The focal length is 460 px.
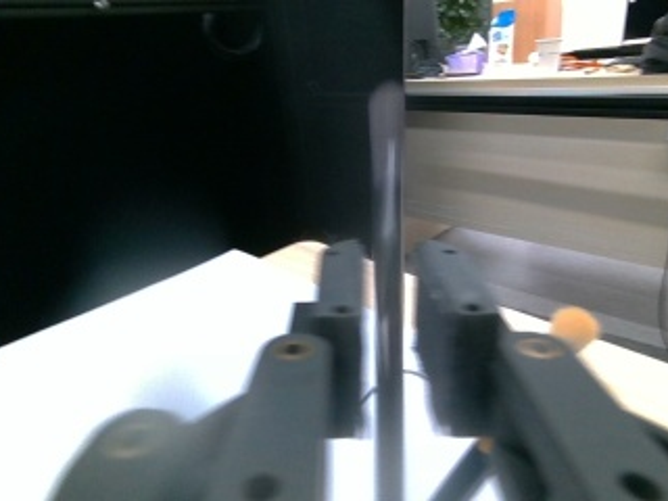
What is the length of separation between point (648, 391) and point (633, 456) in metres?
0.298

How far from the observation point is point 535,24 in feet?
5.921

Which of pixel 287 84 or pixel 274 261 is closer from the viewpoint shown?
pixel 274 261

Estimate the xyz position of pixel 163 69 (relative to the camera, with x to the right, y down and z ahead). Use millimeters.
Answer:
(-461, -491, 1240)

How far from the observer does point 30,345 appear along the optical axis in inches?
15.30

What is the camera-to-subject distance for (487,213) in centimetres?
147.9

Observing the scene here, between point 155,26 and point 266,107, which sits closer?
point 155,26

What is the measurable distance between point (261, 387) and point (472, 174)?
1497mm

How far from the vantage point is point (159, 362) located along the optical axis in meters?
0.346

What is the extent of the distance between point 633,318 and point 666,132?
57.5 centimetres

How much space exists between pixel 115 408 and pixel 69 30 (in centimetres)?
108.8

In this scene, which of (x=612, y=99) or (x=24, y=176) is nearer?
(x=612, y=99)

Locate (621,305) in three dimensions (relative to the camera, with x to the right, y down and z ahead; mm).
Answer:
(877, 169, 1351)

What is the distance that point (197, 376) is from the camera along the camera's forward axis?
1.066 feet

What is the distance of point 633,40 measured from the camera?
4.830 ft

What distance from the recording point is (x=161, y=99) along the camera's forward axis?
1.253 metres

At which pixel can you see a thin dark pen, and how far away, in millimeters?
(387, 291), 89 millimeters

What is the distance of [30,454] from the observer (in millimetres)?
277
